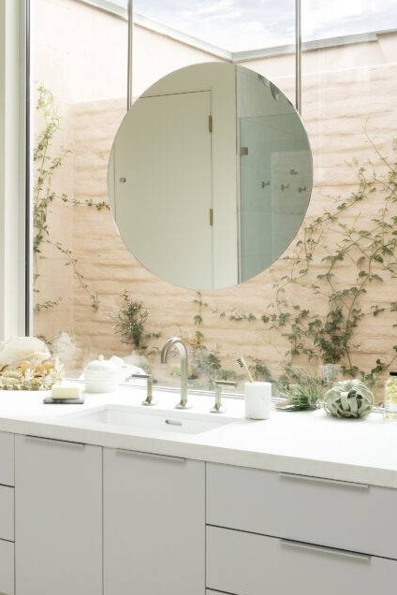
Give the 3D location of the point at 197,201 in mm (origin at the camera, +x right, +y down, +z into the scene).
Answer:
(-7, -342, 3260)

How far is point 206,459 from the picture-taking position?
2.47 meters

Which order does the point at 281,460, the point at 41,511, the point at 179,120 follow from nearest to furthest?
the point at 281,460, the point at 41,511, the point at 179,120

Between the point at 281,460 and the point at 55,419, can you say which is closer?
the point at 281,460

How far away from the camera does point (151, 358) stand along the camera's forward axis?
342 centimetres

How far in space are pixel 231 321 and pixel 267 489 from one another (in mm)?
944

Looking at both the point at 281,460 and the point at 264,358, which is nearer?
the point at 281,460

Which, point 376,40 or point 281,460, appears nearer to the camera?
point 281,460

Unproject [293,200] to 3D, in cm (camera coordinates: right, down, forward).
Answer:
(31, -32, 309)

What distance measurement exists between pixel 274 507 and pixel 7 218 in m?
1.80

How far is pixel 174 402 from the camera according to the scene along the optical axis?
316cm

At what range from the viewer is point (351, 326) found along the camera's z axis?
3014 millimetres

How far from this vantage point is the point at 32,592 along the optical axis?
283 cm

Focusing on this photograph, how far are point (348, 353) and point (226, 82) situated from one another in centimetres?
103

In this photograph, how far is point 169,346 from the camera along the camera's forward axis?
10.1 ft

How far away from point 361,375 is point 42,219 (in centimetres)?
143

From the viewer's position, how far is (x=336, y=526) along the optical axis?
229 cm

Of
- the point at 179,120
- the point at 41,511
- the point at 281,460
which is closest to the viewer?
the point at 281,460

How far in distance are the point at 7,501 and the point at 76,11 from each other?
1926 mm

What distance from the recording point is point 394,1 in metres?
2.90

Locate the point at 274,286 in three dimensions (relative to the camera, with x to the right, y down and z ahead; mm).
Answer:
(254, -38, 3143)

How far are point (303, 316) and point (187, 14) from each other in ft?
3.86

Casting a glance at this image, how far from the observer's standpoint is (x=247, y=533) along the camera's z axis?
7.94 ft
